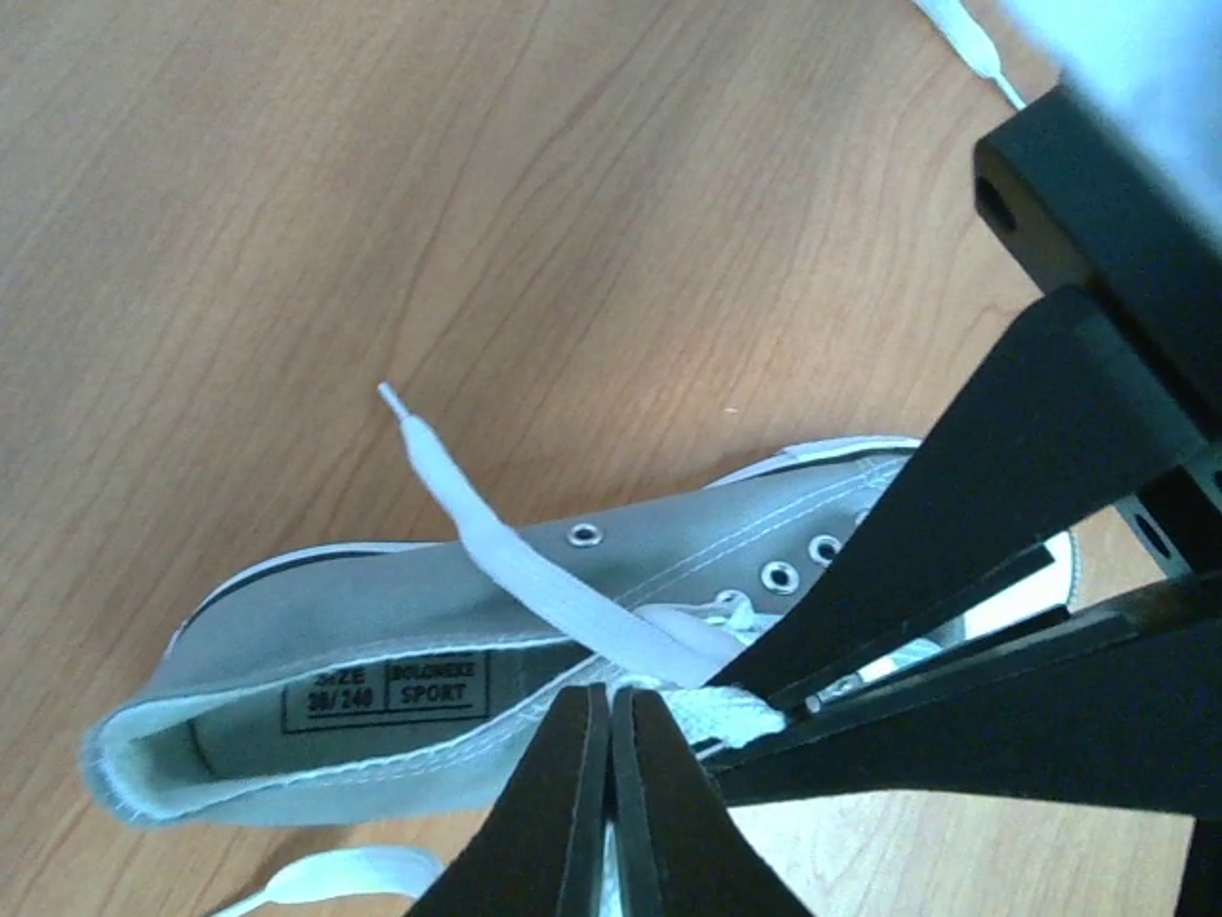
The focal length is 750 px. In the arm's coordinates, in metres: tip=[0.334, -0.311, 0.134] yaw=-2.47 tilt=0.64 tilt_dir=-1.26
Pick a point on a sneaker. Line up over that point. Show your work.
Sneaker: at (350, 682)
Spot straight below the gripper: (609, 731)
Offset right in the image: about -0.039 m
Offset up in the image: about -0.004 m
Image right, in the arm's axes = (cos(yaw), sin(yaw)) = (cos(-2.47), sin(-2.47)) = (-0.783, -0.622)
Image up, in the arm's axes = (-sin(yaw), cos(yaw)) = (0.622, -0.783)
Move = offset right * image right + offset up * image up = -0.039 * (-0.783, -0.622) + (-0.004) * (0.622, -0.783) = (0.028, 0.027) m
Target = tip + move = (0.334, -0.311) + (0.028, 0.027) = (0.362, -0.284) m
Length of the move = sqrt(0.028^2 + 0.027^2) = 0.039 m
Already lined up (within 0.02 m)? 0.039 >= 0.02, so no
